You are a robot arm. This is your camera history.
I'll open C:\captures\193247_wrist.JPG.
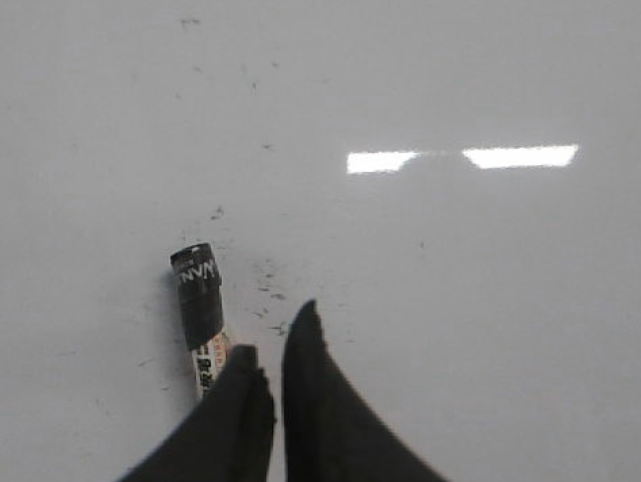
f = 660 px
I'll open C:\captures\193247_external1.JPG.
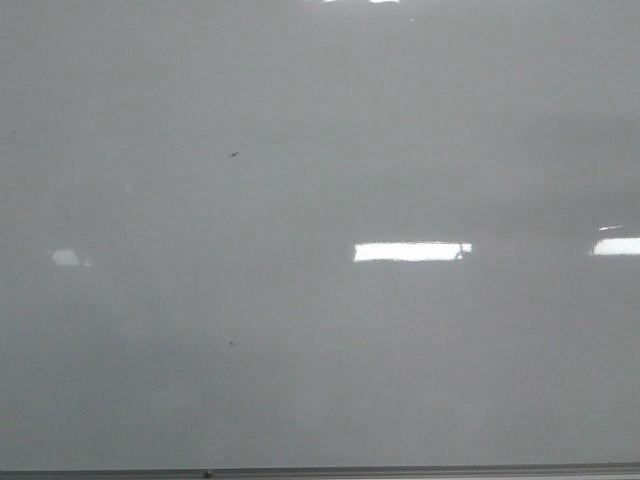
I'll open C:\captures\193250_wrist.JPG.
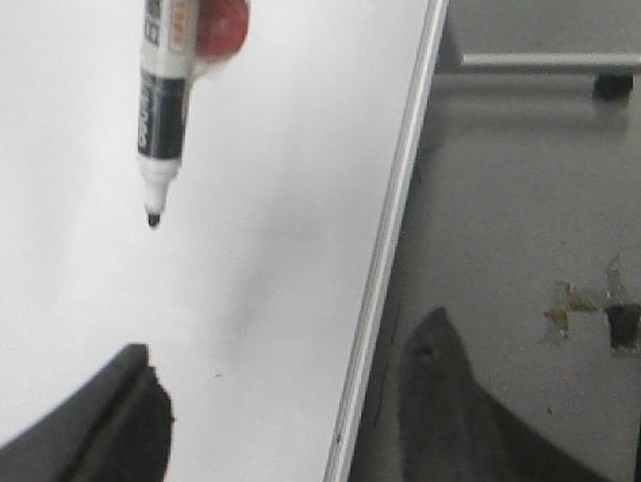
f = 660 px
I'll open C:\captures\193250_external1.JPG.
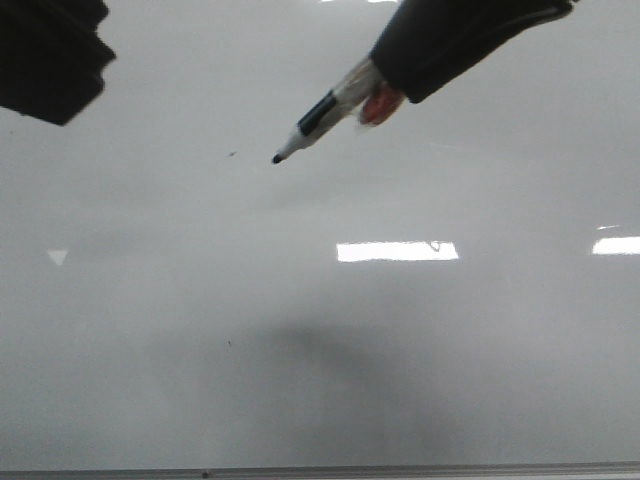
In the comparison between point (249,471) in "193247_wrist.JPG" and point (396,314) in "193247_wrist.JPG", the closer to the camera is point (249,471) in "193247_wrist.JPG".
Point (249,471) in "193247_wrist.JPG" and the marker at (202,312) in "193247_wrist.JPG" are 21.8 cm apart.
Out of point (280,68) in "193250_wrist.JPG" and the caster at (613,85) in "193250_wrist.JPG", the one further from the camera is the caster at (613,85) in "193250_wrist.JPG".
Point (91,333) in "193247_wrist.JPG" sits 32.3 cm from the camera.
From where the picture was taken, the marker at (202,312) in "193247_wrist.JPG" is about 29.8 cm away.
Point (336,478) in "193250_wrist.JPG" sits 41.8 cm from the camera.
